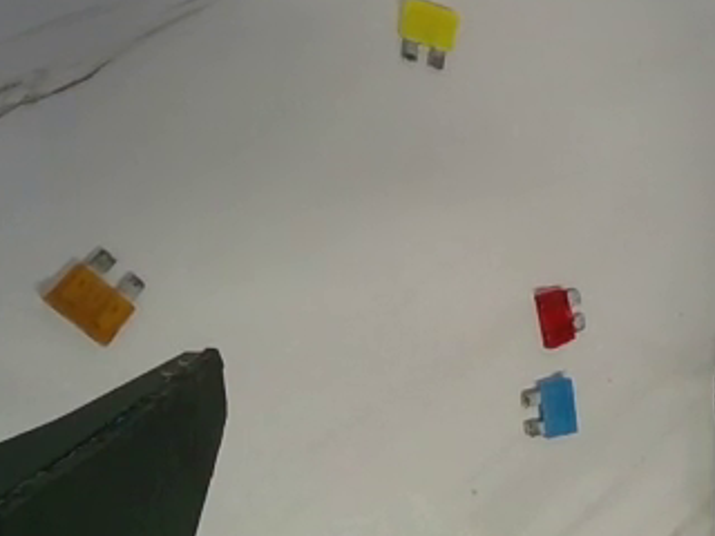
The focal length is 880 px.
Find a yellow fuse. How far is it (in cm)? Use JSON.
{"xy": [427, 23], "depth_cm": 27.8}
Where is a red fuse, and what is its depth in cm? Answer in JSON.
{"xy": [561, 320], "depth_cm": 30.0}
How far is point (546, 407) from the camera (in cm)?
29.5
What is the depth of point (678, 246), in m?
0.336
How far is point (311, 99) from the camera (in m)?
0.255
